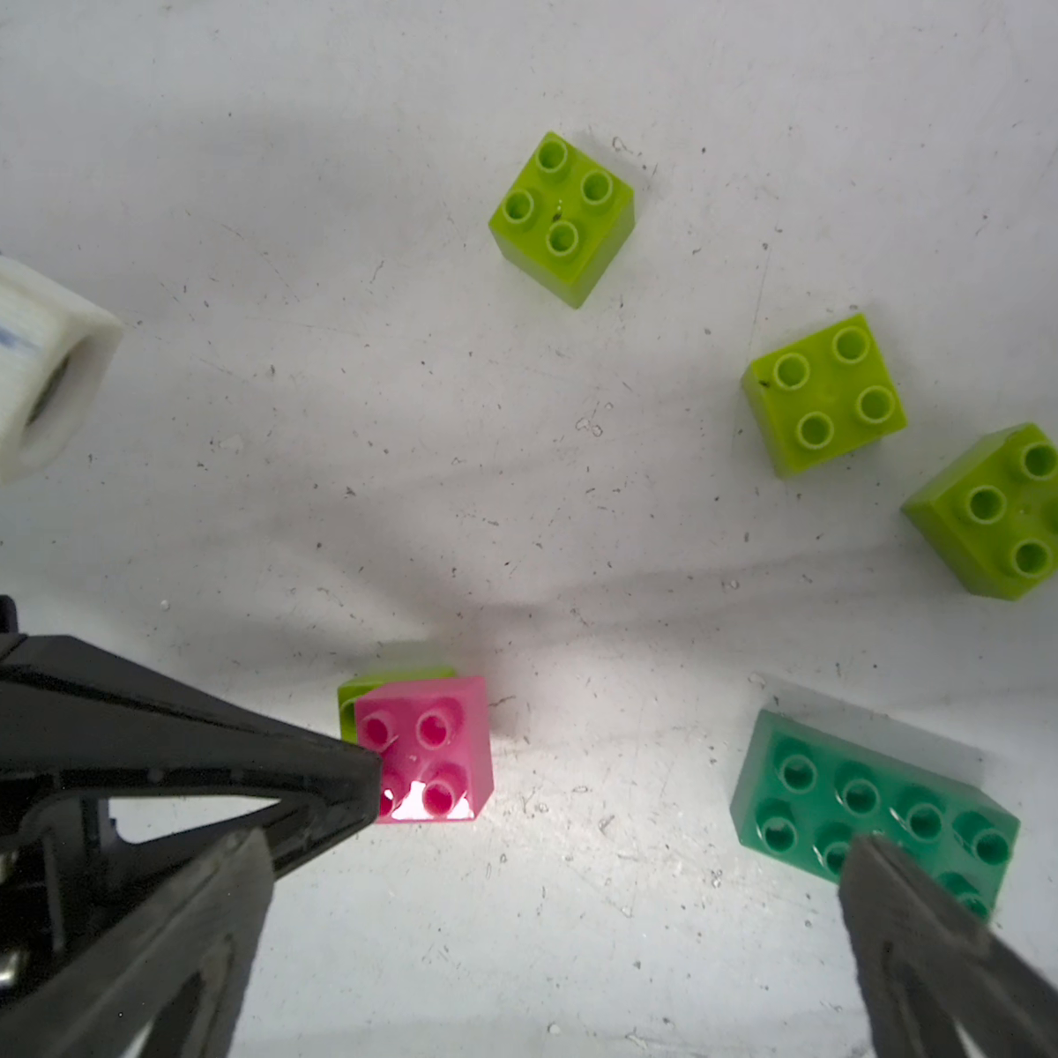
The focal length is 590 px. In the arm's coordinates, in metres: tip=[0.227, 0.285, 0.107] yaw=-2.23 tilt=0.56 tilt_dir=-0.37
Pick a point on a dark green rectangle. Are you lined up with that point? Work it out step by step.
Dark green rectangle: at (874, 810)
Going straight down, the gripper lands at: (616, 723)
Offset right in the picture ≈ 0.068 m
Offset up in the picture ≈ -0.012 m
Picture right, in the arm's axes = (cos(yaw), sin(yaw)) = (cos(-2.23), sin(-2.23)) = (-0.612, -0.790)
Picture up, in the arm's axes = (-sin(yaw), cos(yaw)) = (0.790, -0.612)
Move = offset right × picture right + offset up × picture up = 0.068 × (-0.612, -0.790) + (-0.012) × (0.790, -0.612) = (-0.051, -0.046) m
New position = tip + move = (0.227, 0.285) + (-0.051, -0.046) = (0.176, 0.239) m
Distance to move = √((-0.051)² + (-0.046)²) = 0.069 m
Lined up (within 0.02 m)? 0.069 ≥ 0.02, so no
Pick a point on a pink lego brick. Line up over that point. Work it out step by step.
Pink lego brick: at (435, 746)
Going straight down, the gripper lands at: (616, 723)
Offset right in the picture ≈ -0.042 m
Offset up in the picture ≈ 0.002 m
Picture right, in the arm's axes = (cos(yaw), sin(yaw)) = (cos(-2.23), sin(-2.23)) = (-0.612, -0.790)
Picture up, in the arm's axes = (-sin(yaw), cos(yaw)) = (0.790, -0.612)
Move = offset right × picture right + offset up × picture up = -0.042 × (-0.612, -0.790) + 0.002 × (0.790, -0.612) = (0.027, 0.032) m
New position = tip + move = (0.227, 0.285) + (0.027, 0.032) = (0.254, 0.317) m
Distance to move = √(0.027² + 0.032²) = 0.042 m
Lined up already (within 0.02 m)? 0.042 ≥ 0.02, so no
